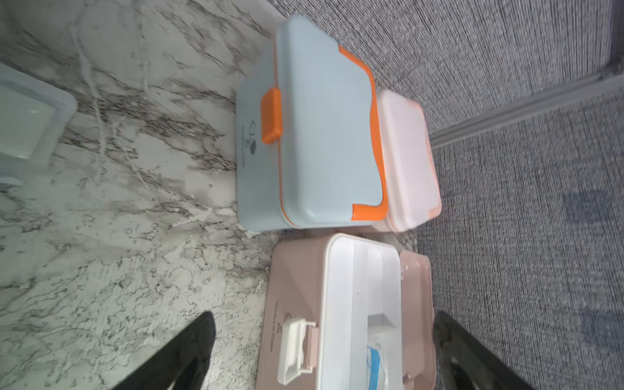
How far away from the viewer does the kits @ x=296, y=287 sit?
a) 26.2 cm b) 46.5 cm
a
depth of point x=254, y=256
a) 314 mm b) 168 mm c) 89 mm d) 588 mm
a
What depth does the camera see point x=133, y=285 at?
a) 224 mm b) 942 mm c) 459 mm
a
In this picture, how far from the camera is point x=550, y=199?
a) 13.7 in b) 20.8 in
b
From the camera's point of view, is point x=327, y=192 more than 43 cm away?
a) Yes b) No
b
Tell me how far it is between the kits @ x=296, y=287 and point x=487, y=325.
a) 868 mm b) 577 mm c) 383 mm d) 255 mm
b
